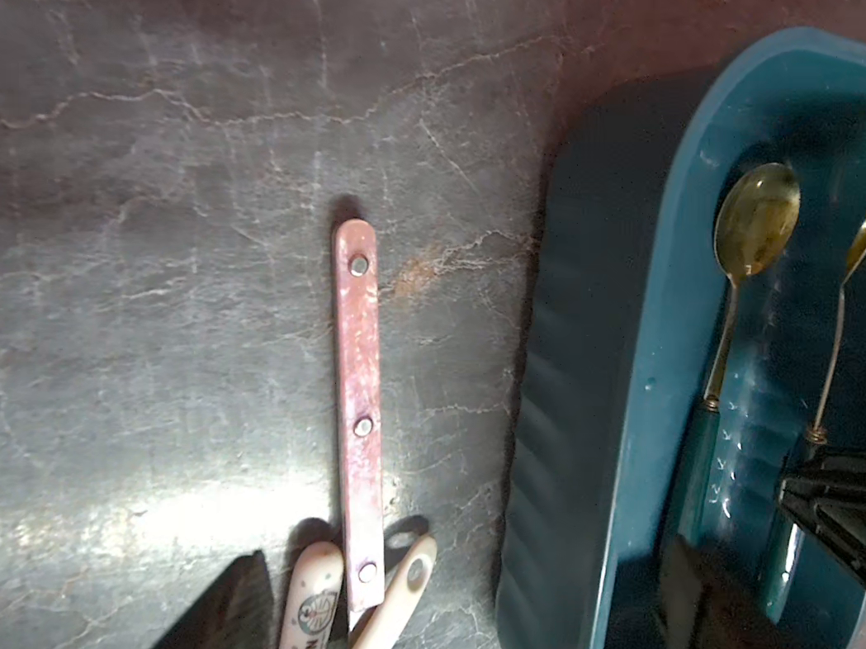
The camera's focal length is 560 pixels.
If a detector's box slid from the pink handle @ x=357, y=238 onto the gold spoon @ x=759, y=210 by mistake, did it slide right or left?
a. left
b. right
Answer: b.
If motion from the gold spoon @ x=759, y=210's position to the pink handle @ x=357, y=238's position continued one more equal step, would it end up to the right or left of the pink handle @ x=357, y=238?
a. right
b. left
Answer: b.
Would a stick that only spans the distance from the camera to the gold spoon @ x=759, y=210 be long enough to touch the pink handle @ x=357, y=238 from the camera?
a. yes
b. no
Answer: a.
